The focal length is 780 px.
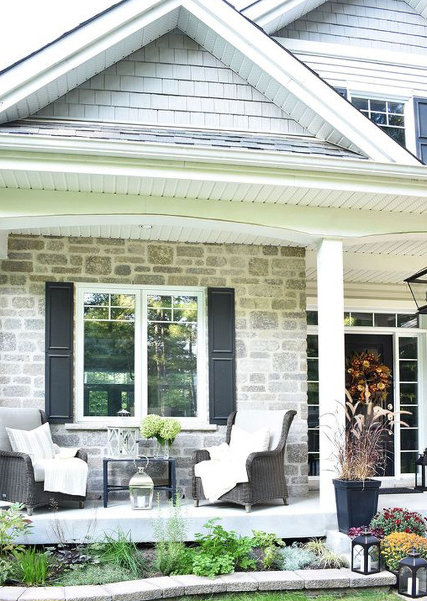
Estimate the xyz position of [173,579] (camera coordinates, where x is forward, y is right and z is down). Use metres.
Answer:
(5.39, -0.27, 1.92)

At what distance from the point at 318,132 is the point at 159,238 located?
1993 mm

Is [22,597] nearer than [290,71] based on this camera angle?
Yes

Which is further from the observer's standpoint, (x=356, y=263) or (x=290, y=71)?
(x=356, y=263)

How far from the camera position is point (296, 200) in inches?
267

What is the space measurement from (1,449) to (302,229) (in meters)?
3.27

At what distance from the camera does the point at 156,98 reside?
23.0 ft

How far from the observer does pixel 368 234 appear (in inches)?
277

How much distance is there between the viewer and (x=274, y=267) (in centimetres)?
841

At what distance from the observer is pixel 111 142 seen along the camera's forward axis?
5990 millimetres

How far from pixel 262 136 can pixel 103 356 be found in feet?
8.99

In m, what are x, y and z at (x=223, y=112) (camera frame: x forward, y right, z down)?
(7.16, 0.09, -1.73)

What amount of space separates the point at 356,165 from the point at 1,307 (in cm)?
373

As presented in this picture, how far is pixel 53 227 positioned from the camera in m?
7.57

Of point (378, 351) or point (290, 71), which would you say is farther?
point (378, 351)

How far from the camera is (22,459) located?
21.3 ft

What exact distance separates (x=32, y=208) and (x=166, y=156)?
1.21 meters

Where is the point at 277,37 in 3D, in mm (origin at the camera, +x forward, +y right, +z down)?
(9089, 750, -3082)

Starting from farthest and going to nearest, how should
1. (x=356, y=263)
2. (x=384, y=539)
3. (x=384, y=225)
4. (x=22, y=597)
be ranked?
(x=356, y=263)
(x=384, y=225)
(x=384, y=539)
(x=22, y=597)

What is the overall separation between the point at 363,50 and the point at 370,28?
351 millimetres

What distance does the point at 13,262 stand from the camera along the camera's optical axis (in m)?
7.80

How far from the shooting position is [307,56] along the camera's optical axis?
9.13 metres

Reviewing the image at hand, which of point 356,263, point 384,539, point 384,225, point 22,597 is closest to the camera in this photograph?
point 22,597
